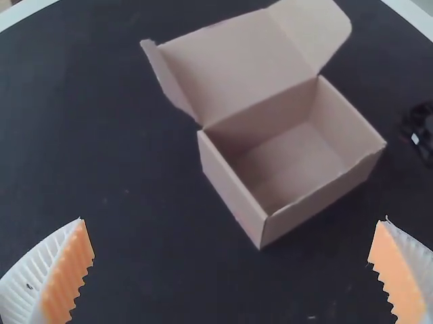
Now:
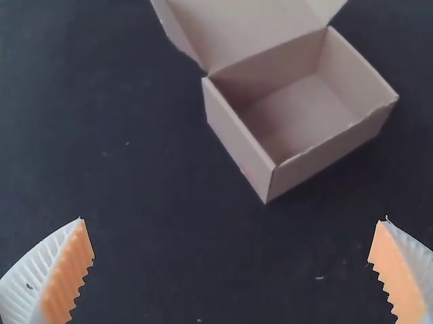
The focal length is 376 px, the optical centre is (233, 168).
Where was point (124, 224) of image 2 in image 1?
[124, 268]
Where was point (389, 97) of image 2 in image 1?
[377, 144]
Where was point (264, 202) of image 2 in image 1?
[258, 248]
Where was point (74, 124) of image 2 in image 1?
[73, 170]
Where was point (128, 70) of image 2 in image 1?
[126, 118]
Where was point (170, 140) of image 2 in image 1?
[167, 188]
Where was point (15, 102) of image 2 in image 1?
[15, 144]
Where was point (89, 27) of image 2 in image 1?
[86, 71]
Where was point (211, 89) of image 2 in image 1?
[206, 142]
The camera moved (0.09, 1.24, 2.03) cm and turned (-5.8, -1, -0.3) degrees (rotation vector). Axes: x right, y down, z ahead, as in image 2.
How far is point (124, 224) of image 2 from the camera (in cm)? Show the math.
Match in image 1: (124, 268)
Lens distortion: too large to triangulate
Depth by eye ≈ 40.0 cm
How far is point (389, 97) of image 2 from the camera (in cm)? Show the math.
Match in image 1: (377, 144)
Lens distortion: too large to triangulate
Depth by eye ≈ 37.9 cm
